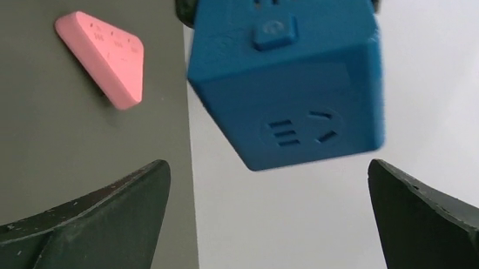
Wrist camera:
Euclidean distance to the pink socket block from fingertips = 37.6 centimetres.
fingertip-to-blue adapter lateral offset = 0.6 centimetres right.
